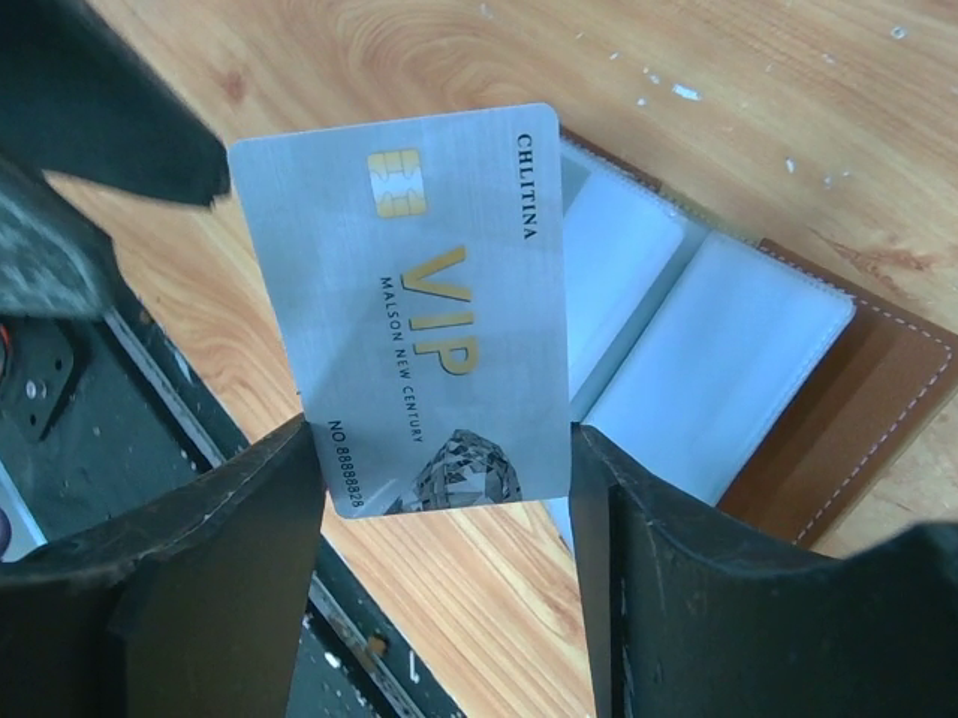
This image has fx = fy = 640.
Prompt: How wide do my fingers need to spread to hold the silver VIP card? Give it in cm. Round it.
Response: 5 cm

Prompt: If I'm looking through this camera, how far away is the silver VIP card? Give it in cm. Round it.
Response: 11 cm

